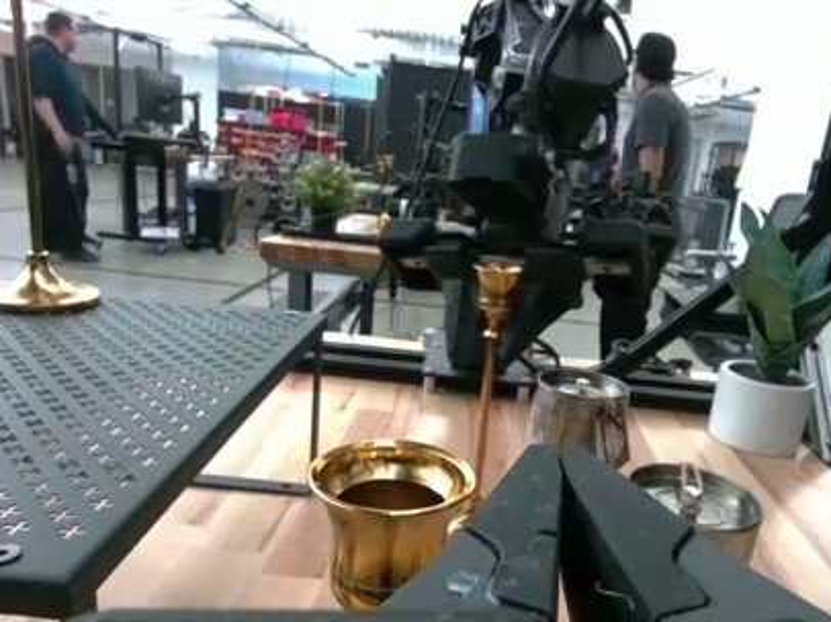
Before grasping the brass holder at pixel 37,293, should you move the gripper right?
No
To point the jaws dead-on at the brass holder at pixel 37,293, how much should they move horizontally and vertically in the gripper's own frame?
Left by 29.3 centimetres, down by 3.5 centimetres
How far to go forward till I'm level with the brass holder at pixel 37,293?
30.0 centimetres
